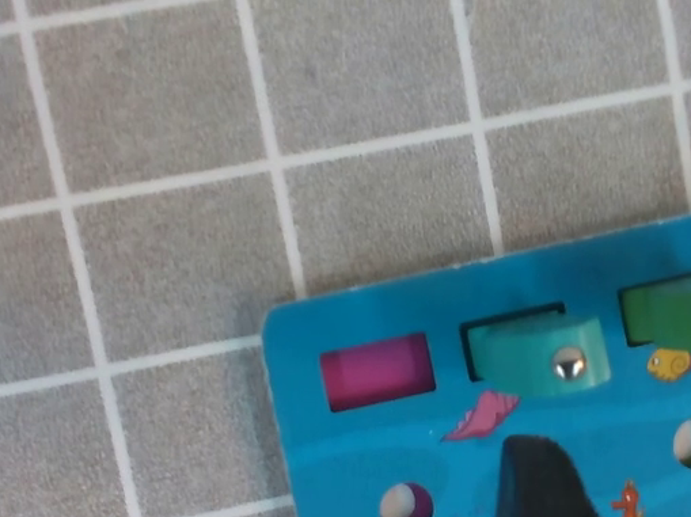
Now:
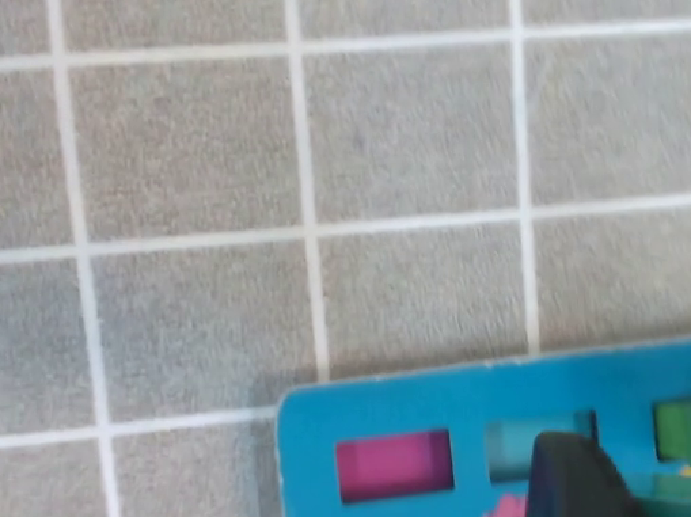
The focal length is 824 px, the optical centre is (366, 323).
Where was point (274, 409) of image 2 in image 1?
[259, 335]
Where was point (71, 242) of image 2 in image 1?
[53, 195]
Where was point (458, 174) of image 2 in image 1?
[409, 95]
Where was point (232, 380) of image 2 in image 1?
[217, 312]
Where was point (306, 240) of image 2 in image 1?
[271, 173]
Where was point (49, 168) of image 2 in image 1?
[25, 129]
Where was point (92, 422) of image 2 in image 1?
[92, 364]
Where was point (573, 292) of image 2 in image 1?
[531, 197]
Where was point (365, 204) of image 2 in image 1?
[324, 132]
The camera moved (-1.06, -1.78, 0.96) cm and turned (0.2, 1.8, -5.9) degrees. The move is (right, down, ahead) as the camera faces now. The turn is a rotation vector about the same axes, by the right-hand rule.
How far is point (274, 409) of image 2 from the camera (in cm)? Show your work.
Match in image 1: (259, 335)
Lens distortion: small
With the camera's turn undone = (259, 335) rotated by (-0.2, -1.8, 5.9) degrees = (232, 325)
Shift in y = 325 - 409 = -84 px
Pixels from centre = 325 - 323 = 2 px
Depth = (focal length × move down - pixels from centre × move ahead) / shift = (824 × (-1.78) - 2 × 0.96) / (-84) = (-1466.72 - 1.92) / (-84) = -1468.64 / (-84) = 17.5 cm
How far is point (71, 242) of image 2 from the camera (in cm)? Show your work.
Match in image 1: (53, 195)
Lens distortion: small
With the camera's turn undone = (53, 195) rotated by (-0.2, -1.8, 5.9) degrees = (38, 163)
Shift in y = 163 - 242 = -79 px
Pixels from centre = 163 - 323 = -160 px
Depth = (focal length × move down - pixels from centre × move ahead) / shift = (824 × (-1.78) - (-160) × 0.96) / (-79) = (-1466.72 - (-153.6)) / (-79) = -1313.12 / (-79) = 16.6 cm
